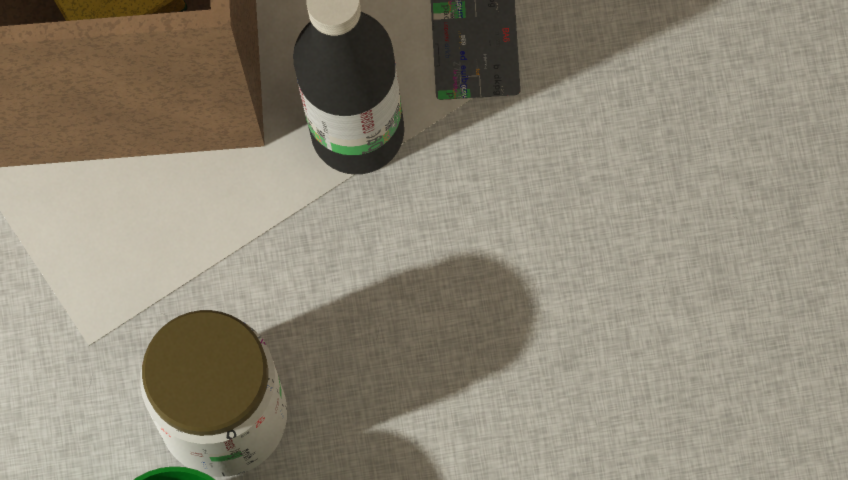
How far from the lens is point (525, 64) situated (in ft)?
6.828

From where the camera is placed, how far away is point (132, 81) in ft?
6.359

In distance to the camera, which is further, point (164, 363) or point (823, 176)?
point (823, 176)

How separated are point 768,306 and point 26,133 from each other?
473mm

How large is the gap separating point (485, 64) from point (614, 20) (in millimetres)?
88

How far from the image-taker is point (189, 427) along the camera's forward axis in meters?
1.903

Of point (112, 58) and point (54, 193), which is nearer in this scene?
point (112, 58)

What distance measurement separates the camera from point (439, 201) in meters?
2.057

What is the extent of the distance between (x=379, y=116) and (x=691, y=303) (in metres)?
0.232

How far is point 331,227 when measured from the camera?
205.5 centimetres

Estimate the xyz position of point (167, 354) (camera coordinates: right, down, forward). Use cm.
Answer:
(-15.1, 6.7, 191.6)

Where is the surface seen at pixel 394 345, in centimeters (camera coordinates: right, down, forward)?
(-1.8, 6.6, 203.2)

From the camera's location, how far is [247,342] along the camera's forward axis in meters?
1.916

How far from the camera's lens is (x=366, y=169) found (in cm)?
205.5

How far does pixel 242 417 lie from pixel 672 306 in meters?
0.297

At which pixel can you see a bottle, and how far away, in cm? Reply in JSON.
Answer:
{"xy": [349, 87], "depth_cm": 191.9}

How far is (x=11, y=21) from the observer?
6.887 ft
